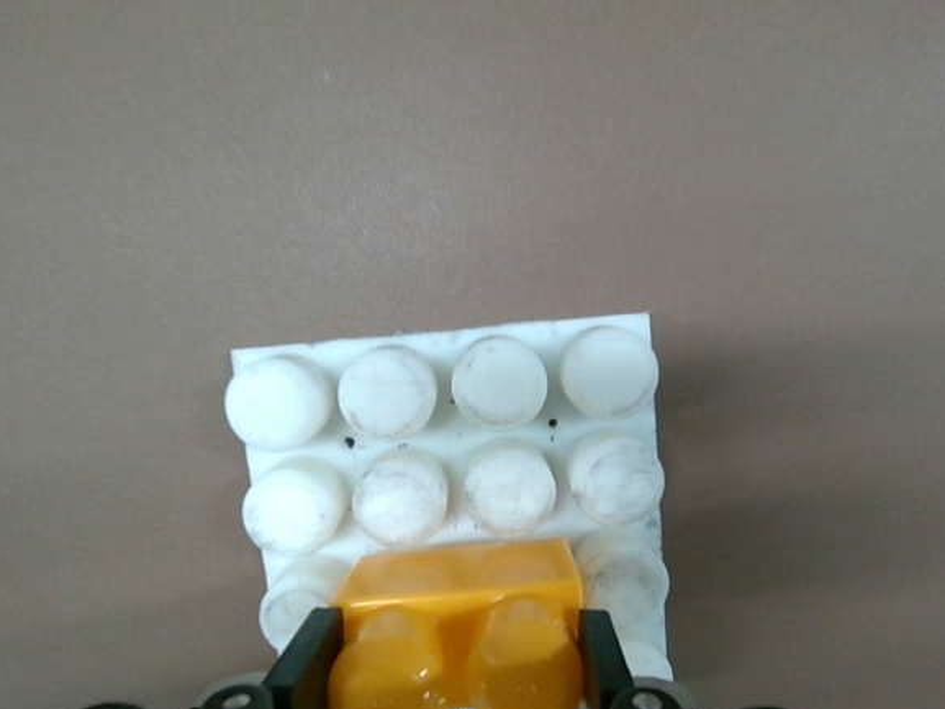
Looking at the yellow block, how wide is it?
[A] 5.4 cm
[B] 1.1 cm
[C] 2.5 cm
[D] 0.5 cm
A

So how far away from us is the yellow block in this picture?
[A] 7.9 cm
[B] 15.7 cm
B

